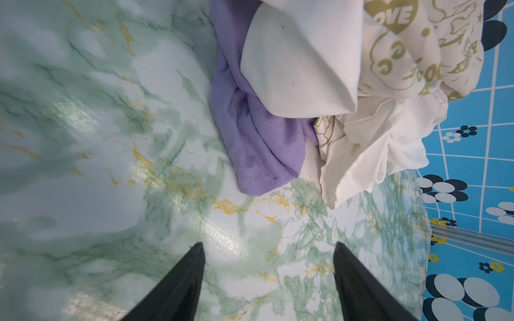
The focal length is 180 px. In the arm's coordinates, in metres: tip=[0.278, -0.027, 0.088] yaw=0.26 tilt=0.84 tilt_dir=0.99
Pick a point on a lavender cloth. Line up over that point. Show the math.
Lavender cloth: at (265, 138)
Spot straight below the gripper: (206, 218)
Offset right in the picture ≈ 0.049 m
Offset up in the picture ≈ 0.065 m
Picture right, in the arm's axes = (cos(yaw), sin(yaw)) = (cos(0.26), sin(0.26)) = (0.966, 0.257)
Picture up, in the arm's axes = (-sin(yaw), cos(yaw)) = (-0.257, 0.966)
Move = offset right × picture right + offset up × picture up = 0.049 × (0.966, 0.257) + 0.065 × (-0.257, 0.966) = (0.031, 0.075) m
Goal = tip + move = (0.278, -0.027) + (0.031, 0.075) = (0.309, 0.048) m
Distance to move = √(0.031² + 0.075²) = 0.081 m
Already lined up (within 0.02 m)? 0.081 ≥ 0.02, so no
